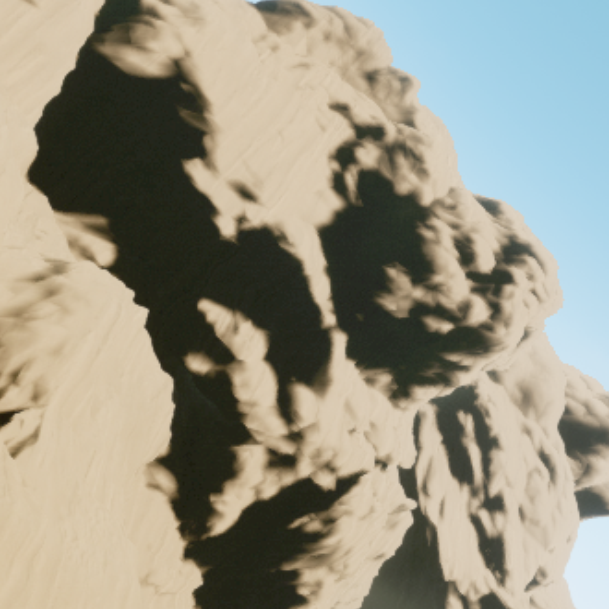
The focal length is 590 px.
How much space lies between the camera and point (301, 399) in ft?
122

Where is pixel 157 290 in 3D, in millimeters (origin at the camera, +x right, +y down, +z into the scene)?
(-9102, -978, 36475)

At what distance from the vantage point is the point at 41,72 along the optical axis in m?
27.9

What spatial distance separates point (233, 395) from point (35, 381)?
52.5ft

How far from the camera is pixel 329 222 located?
41.7 meters

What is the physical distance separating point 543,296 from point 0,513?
40995mm

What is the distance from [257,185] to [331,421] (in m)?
15.6

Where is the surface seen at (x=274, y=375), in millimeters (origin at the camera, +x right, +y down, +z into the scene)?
(-1928, 4343, 37588)

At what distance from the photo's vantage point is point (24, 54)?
27.0 m

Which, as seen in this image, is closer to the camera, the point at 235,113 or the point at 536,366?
the point at 235,113

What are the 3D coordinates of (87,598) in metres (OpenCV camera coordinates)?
(-6.48, 8.71, 18.12)

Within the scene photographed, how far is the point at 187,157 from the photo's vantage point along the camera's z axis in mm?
34954

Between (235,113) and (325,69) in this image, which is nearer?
(235,113)

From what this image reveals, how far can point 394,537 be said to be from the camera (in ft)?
158

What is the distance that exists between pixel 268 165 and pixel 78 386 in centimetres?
2088

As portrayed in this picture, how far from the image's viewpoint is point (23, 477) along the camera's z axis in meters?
18.0

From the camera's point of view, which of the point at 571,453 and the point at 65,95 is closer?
the point at 65,95

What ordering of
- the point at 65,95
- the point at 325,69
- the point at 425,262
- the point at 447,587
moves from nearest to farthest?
the point at 65,95 → the point at 425,262 → the point at 325,69 → the point at 447,587

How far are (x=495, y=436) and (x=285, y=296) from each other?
34237 mm

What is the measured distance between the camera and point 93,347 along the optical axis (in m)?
22.8

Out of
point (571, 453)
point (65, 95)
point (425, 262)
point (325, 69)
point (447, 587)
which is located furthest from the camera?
point (571, 453)

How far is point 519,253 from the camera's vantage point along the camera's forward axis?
1792 inches

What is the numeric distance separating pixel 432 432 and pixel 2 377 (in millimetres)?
46896
